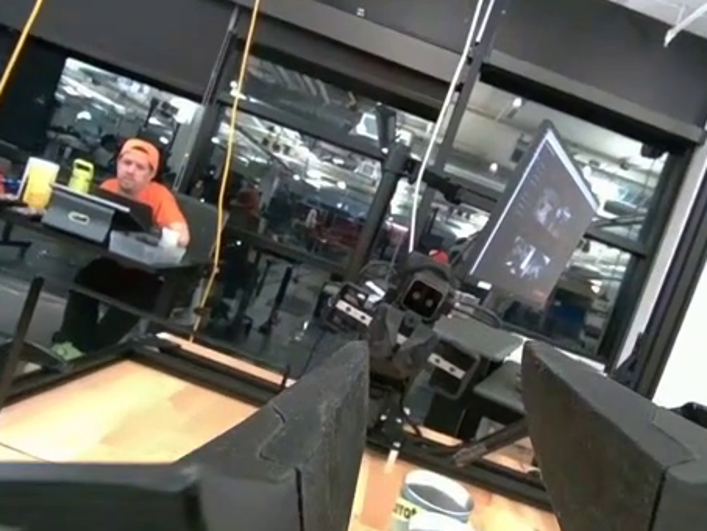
What's the camera depth reading for the spot at (684, 33)? -> The spot at (684, 33) is at a depth of 2.77 m.
Can you tell how far the spot at (575, 249) is from the camera? -> Seen from the camera, the spot at (575, 249) lies at a depth of 1.36 m.
camera to the spot at (515, 417) distance pls -> The estimated depth of the spot at (515, 417) from the camera is 1.05 m.
How far is it from the spot at (703, 441) over to the spot at (589, 102)? -> Measured point to point, the spot at (703, 441) and the spot at (589, 102) are 3.19 m apart.
Tell me how far into the scene the spot at (362, 111) sits, measured from the camera. -> Seen from the camera, the spot at (362, 111) lies at a depth of 3.13 m.
Depth of the spot at (589, 102) from the viewer? -> The picture puts the spot at (589, 102) at a depth of 2.80 m.
What's the camera's distance to the spot at (703, 441)? -> The camera is separated from the spot at (703, 441) by 0.06 m.
How far is the spot at (545, 377) from where the picture was taken? -> Looking through the camera, the spot at (545, 377) is about 0.09 m away.
